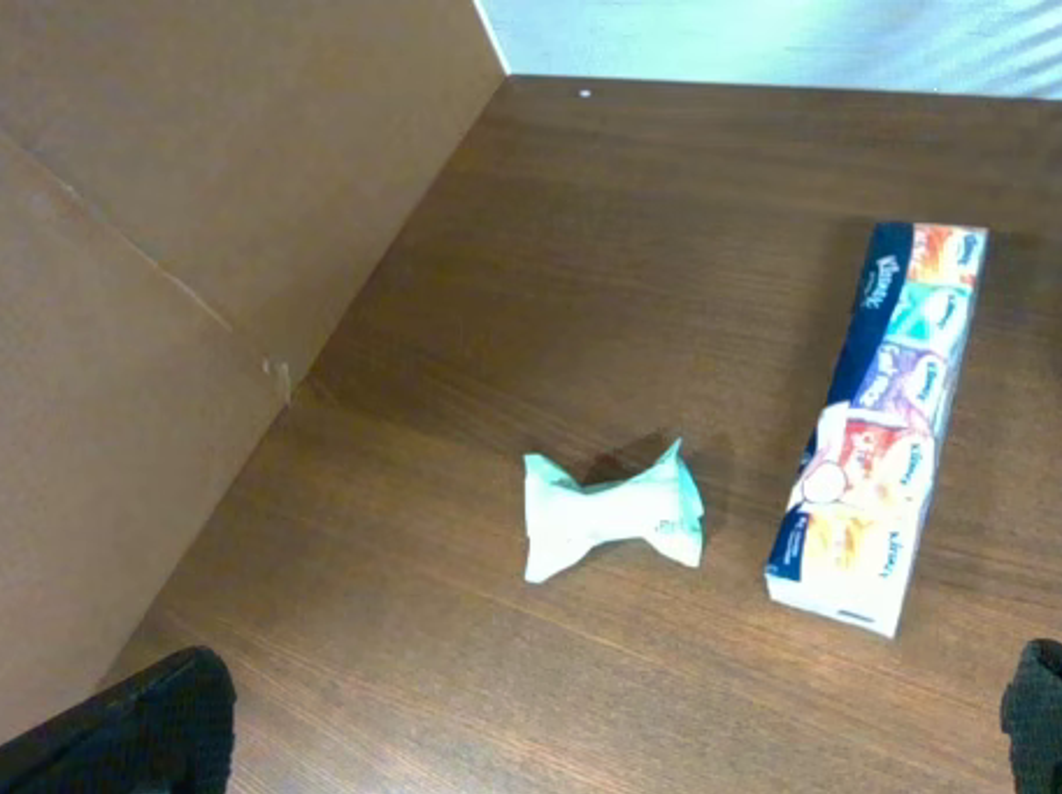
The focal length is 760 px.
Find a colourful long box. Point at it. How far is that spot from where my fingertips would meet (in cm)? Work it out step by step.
Where the fingertips would meet: at (636, 687), depth ≈ 9.5 cm
Colourful long box: at (840, 565), depth ≈ 40.6 cm
Ahead = object depth − fingertip depth = 40.6 − 9.5 = 31.1 cm
Right of the fingertips ≈ 10.6 cm
Down from the fingertips ≈ 4.4 cm
Distance = √(ahead² + right² + down²) = √(31.1² + 10.6² + 4.4²) = 33.2 cm
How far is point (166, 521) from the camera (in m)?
0.581
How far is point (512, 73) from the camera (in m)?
0.825
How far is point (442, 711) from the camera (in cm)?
48.1
